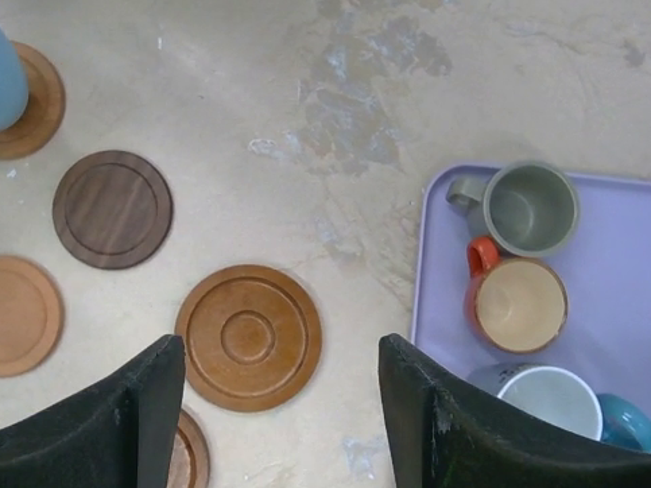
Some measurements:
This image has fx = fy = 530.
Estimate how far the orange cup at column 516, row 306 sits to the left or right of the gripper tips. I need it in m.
right: 0.157 m
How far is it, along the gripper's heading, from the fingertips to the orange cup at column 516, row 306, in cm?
13.0 cm
